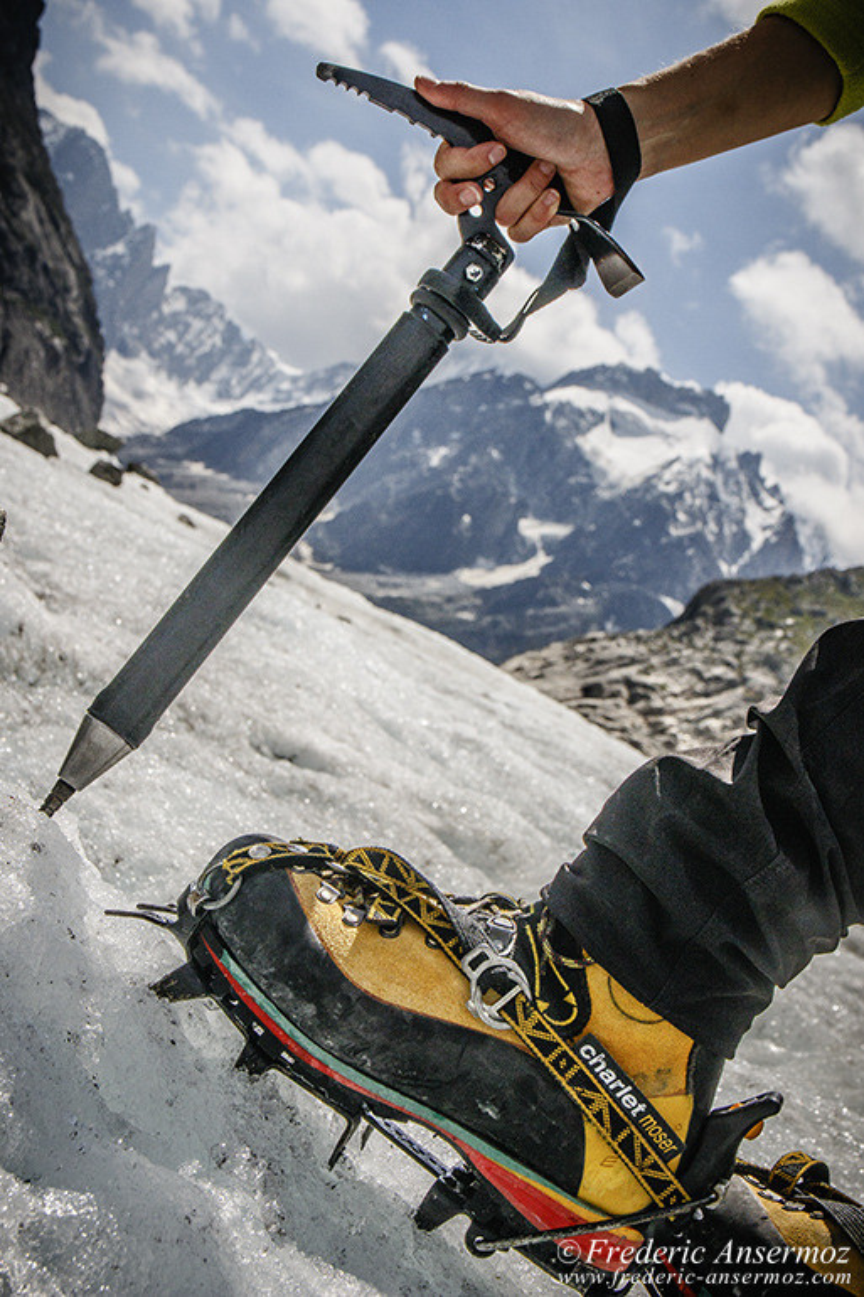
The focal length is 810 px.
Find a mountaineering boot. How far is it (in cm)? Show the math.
Position in the image: (465, 1030)
Endpoints: (197, 883), (723, 1176)
Size in pixels = √((723 − 197)² + (1176 − 883)²) = 602 px
Physical size ≈ 29.2 cm
Depth = focal length × physical size ÷ size in pixels = 810 × 29.2 ÷ 602 = 39.3 cm
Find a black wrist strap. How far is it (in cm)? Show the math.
Position in the image: (617, 149)
Endpoints: (610, 228), (612, 88)
Size in pixels = √((612 − 610)² + (228 − 88)²) = 140 px
Physical size ≈ 7.4 cm
Depth = focal length × physical size ÷ size in pixels = 810 × 7.4 ÷ 140 = 42.8 cm
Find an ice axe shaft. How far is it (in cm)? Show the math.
Position in the image: (330, 443)
Endpoints: (53, 812), (528, 160)
Size in pixels = √((528 − 53)² + (812 − 160)²) = 807 px
Physical size ≈ 40.6 cm
Depth = focal length × physical size ÷ size in pixels = 810 × 40.6 ÷ 807 = 40.8 cm
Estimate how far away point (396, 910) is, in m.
0.42
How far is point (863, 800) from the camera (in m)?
0.39
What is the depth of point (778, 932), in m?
0.39
